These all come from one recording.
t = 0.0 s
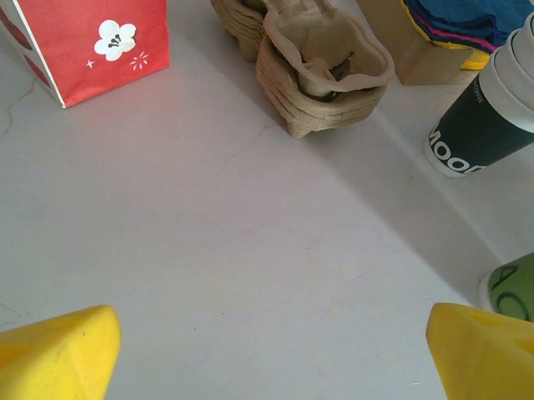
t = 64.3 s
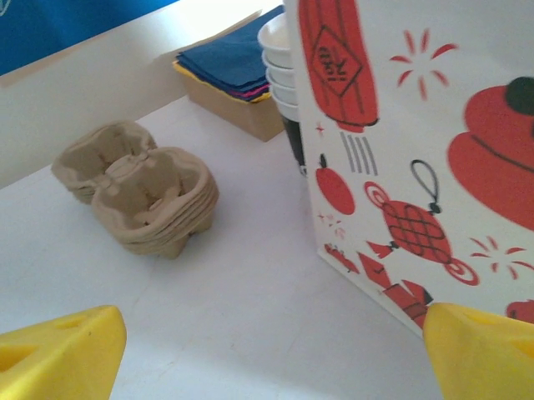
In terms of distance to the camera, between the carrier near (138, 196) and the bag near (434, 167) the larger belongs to the carrier.
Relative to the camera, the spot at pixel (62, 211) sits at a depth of 42.1 cm.
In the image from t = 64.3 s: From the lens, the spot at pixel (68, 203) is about 43.1 cm away.
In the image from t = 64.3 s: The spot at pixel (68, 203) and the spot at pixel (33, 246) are 6.9 cm apart.
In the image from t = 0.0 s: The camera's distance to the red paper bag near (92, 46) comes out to 25.3 cm.
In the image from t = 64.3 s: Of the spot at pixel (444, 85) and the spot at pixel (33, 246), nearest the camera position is the spot at pixel (444, 85).
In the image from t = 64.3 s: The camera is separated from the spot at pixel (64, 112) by 50.8 cm.
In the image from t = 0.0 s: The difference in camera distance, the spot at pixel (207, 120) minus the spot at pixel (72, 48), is 7.2 cm.
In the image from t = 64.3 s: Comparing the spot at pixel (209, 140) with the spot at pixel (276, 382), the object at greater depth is the spot at pixel (209, 140).
